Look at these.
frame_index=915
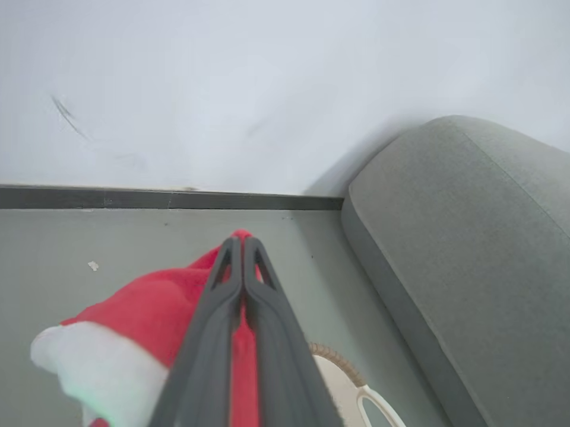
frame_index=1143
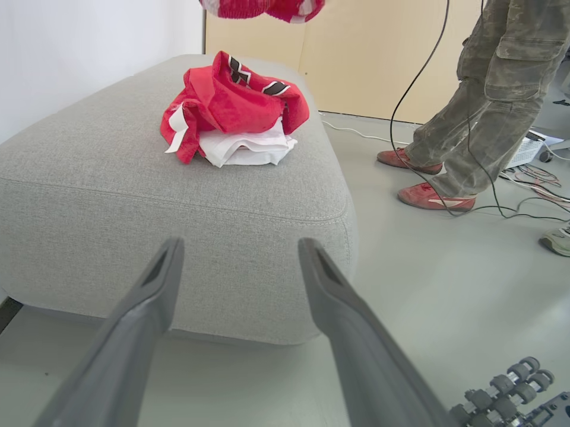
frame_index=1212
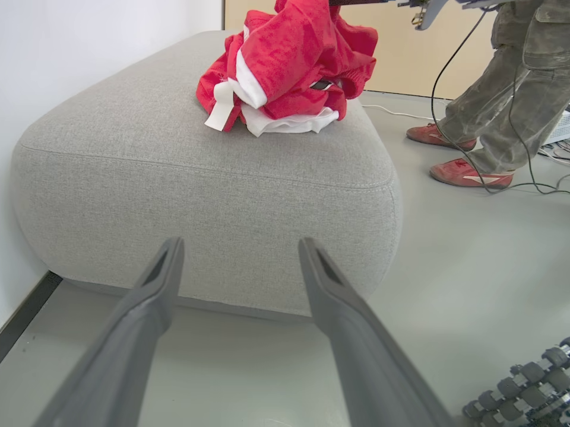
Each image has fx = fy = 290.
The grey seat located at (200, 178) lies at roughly 32.3 cm from the camera.
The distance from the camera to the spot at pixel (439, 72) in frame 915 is 50.7 cm.
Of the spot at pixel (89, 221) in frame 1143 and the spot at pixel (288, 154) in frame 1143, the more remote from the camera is the spot at pixel (288, 154) in frame 1143.
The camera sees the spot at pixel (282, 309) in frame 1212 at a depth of 41.5 cm.
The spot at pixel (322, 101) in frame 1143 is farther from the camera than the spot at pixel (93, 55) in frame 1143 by 112.0 cm.
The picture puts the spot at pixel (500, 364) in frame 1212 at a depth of 52.9 cm.
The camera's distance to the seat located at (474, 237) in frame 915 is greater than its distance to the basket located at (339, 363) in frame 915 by 12.1 cm.
